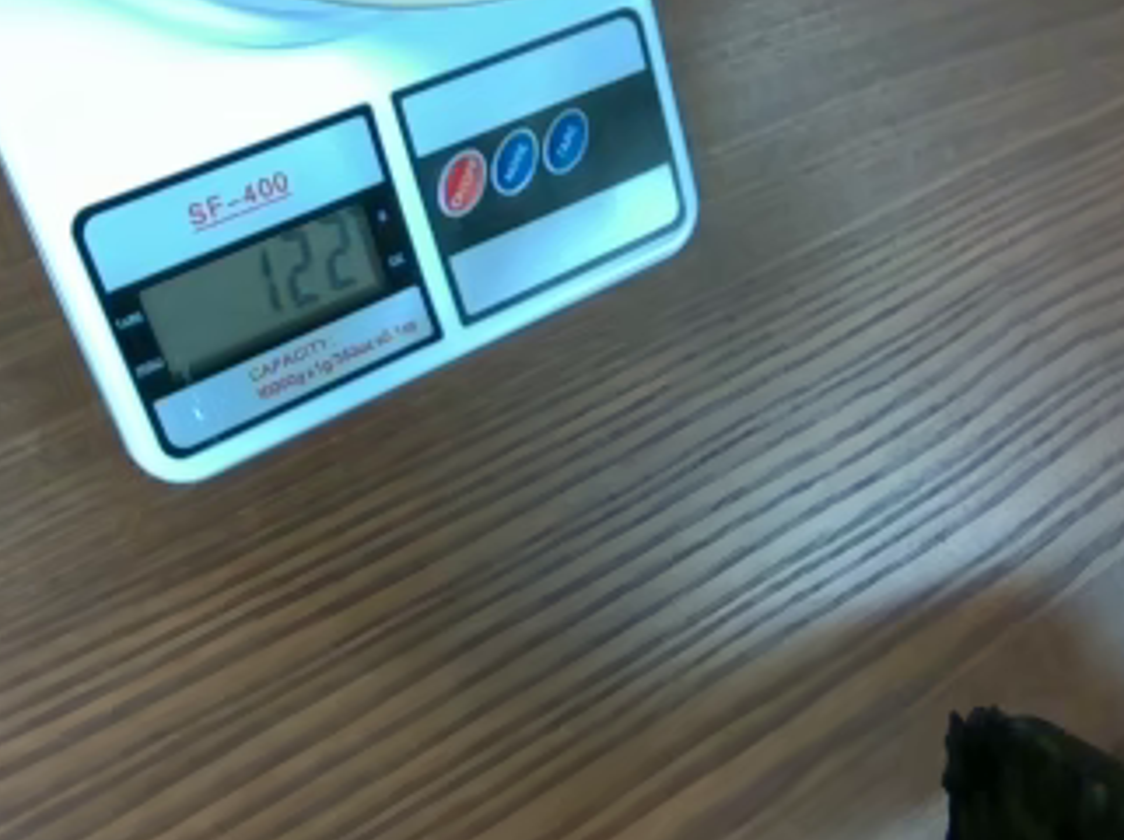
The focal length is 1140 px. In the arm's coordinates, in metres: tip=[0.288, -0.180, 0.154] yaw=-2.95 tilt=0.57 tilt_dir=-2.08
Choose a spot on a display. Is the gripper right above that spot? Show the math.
Display: at (274, 288)
Going straight down, the gripper lands at: (152, 488)
Error right in the image ≈ 0.023 m
Error up in the image ≈ 0.044 m
Image right, in the arm's axes = (cos(yaw), sin(yaw)) = (cos(-2.95), sin(-2.95)) = (-0.982, -0.190)
Image up, in the arm's axes = (-sin(yaw), cos(yaw)) = (0.190, -0.982)
Move = error right * image right + error up * image up = 0.023 * (-0.982, -0.190) + 0.044 * (0.190, -0.982) = (-0.014, -0.048) m
New position = tip + move = (0.288, -0.180) + (-0.014, -0.048) = (0.274, -0.228) m
Length of the move = sqrt((-0.014)^2 + (-0.048)^2) = 0.050 m
Lined up (within 0.02 m)? 0.050 >= 0.02, so no
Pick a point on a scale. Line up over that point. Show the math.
Scale: at (334, 187)
Going straight down, the gripper lands at: (152, 488)
Error right in the image ≈ 0.034 m
Error up in the image ≈ 0.066 m
Image right, in the arm's axes = (cos(yaw), sin(yaw)) = (cos(-2.95), sin(-2.95)) = (-0.982, -0.190)
Image up, in the arm's axes = (-sin(yaw), cos(yaw)) = (0.190, -0.982)
Move = error right * image right + error up * image up = 0.034 * (-0.982, -0.190) + 0.066 * (0.190, -0.982) = (-0.021, -0.071) m
New position = tip + move = (0.288, -0.180) + (-0.021, -0.071) = (0.267, -0.251) m
Length of the move = sqrt((-0.021)^2 + (-0.071)^2) = 0.074 m
Lined up before the move (within 0.02 m)? 0.074 >= 0.02, so no
